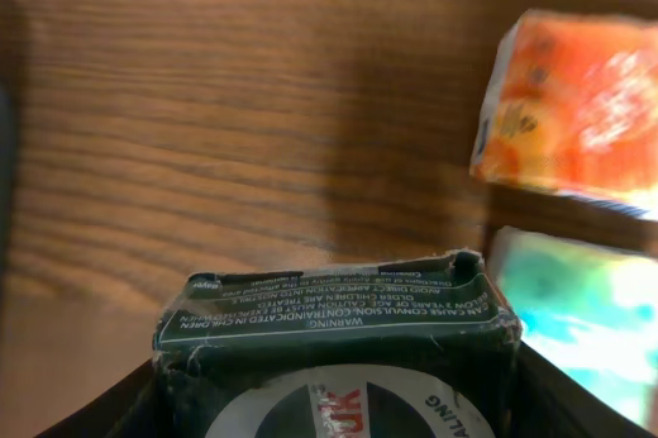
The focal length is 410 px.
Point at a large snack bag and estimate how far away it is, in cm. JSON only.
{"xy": [609, 127], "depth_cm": 12.3}
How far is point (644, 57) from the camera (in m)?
0.120
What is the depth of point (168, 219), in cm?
18.2
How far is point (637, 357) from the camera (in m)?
0.125
